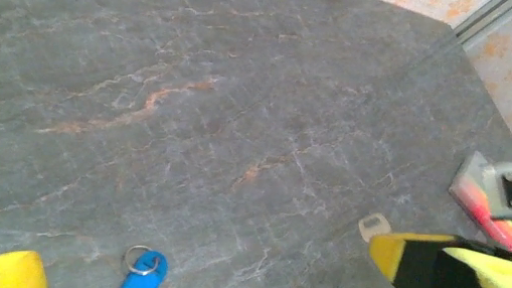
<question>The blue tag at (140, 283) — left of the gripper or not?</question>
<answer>Yep.</answer>
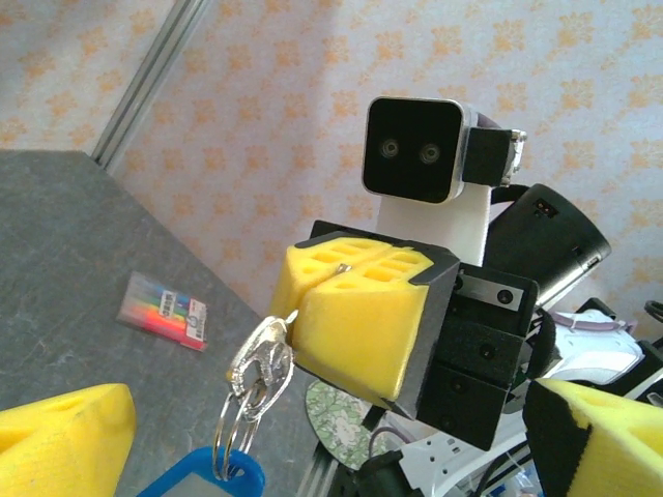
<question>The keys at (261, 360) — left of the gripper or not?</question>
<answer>Yep.</answer>
